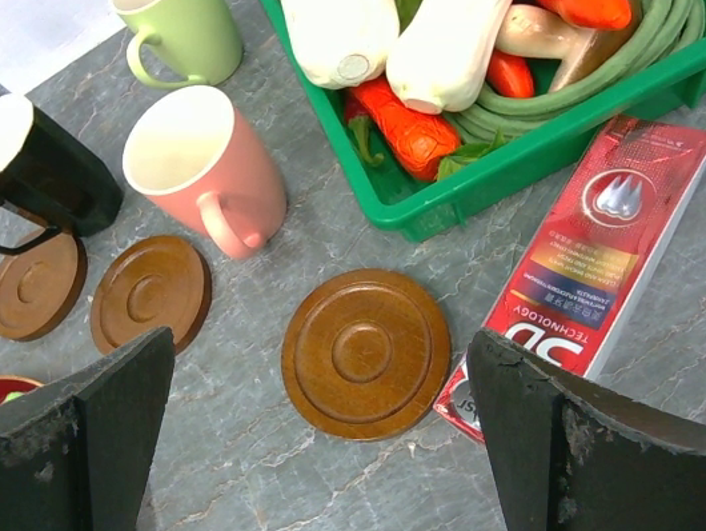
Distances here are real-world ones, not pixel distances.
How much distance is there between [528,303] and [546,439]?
0.185 meters

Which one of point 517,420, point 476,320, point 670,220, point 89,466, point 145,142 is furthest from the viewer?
point 145,142

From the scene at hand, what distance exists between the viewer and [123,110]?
0.529 meters

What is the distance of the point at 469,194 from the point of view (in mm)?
316

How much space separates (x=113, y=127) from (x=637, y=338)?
0.495 m

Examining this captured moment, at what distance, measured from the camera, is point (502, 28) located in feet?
1.069

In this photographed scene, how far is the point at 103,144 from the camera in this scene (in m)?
0.516

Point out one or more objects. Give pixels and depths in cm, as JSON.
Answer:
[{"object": "wooden coaster", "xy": [365, 352], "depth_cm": 32.7}, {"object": "red box", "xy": [601, 259], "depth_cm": 27.2}]

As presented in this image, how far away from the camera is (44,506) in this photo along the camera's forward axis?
0.256 feet

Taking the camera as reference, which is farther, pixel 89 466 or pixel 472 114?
pixel 472 114

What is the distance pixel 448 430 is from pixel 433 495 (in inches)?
1.44

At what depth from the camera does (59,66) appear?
0.612m

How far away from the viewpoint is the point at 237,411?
1.138 feet

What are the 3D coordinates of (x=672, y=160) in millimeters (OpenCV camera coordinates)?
(166, -54, 280)

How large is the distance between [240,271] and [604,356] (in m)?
0.252

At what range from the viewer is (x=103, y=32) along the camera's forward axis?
0.601 meters

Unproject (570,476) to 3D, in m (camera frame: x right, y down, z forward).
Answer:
(0.038, 0.036, 0.090)

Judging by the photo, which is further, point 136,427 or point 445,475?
point 445,475
